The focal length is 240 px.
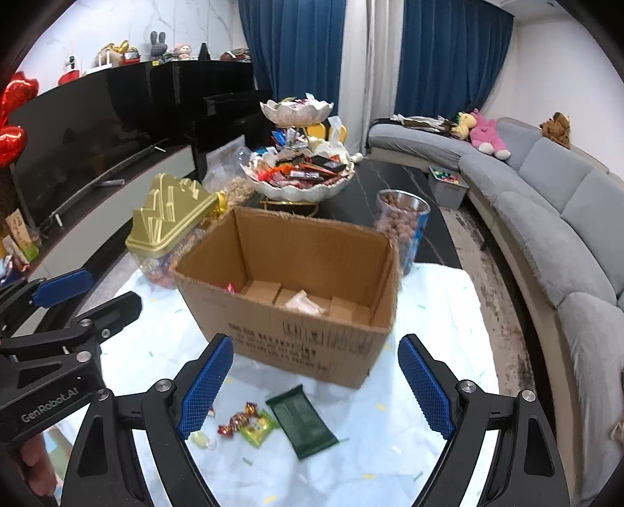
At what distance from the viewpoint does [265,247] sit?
35.7 cm

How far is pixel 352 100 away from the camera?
198.2 cm

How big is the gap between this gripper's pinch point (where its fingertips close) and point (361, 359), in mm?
113

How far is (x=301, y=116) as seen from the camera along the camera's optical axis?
504mm

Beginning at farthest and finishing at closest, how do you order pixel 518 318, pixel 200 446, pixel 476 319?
pixel 518 318 → pixel 476 319 → pixel 200 446

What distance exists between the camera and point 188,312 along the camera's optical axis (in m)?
0.367

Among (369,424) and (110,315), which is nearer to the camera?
(110,315)

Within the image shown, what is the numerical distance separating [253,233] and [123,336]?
304 mm

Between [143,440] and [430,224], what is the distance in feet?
2.531

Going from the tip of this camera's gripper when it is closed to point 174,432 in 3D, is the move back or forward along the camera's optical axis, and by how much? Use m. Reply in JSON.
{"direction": "back", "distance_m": 0.080}

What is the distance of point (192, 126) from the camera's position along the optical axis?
135.4 centimetres

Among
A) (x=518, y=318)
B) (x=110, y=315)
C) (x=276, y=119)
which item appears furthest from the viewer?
(x=518, y=318)

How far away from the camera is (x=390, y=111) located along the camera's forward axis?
2.068 m

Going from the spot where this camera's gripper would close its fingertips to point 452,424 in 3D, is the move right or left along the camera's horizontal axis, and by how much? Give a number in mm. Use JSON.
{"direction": "right", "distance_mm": 43}

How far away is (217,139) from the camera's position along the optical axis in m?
1.646

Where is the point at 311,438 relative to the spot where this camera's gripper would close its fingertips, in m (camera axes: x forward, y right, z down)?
(0.103, -0.006, 0.164)

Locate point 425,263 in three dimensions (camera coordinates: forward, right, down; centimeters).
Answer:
(48.3, 23.7, -1.1)

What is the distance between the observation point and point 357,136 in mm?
2231

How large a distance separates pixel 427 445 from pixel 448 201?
166.2 centimetres

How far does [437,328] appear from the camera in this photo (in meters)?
0.354

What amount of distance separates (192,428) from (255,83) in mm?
3105

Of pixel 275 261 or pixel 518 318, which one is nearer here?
pixel 275 261

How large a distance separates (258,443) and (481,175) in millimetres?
1620

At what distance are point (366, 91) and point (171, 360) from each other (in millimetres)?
2624

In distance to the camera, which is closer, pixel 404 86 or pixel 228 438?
pixel 228 438

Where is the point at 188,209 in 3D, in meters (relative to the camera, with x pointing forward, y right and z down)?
(0.404, -0.242, -0.112)

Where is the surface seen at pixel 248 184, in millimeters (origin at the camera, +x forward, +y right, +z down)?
(689, -206, -257)
